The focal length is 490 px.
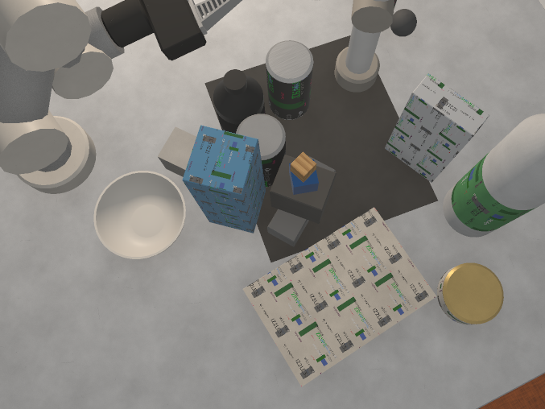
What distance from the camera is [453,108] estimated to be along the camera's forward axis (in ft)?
1.92

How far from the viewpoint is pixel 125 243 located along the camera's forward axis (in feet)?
2.36

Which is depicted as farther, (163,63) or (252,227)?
(163,63)

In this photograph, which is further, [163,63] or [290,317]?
[163,63]

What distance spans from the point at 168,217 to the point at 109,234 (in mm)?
86

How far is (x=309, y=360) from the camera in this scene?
0.65 meters

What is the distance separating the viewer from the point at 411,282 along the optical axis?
0.68m

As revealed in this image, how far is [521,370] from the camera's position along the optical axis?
66.6 cm

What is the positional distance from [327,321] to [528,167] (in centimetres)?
32.4

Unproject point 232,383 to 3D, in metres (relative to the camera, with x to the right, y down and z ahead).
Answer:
(-0.056, 0.248, 0.674)

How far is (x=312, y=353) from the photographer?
0.66 meters

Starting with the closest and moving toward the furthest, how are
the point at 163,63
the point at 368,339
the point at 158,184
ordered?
the point at 368,339 < the point at 158,184 < the point at 163,63

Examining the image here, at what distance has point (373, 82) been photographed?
77.7cm

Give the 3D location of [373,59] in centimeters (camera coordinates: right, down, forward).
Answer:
(15.8, -22.7, 76.6)

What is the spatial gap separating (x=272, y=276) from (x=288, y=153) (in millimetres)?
199

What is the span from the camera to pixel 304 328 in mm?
665

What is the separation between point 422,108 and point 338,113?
19.6cm

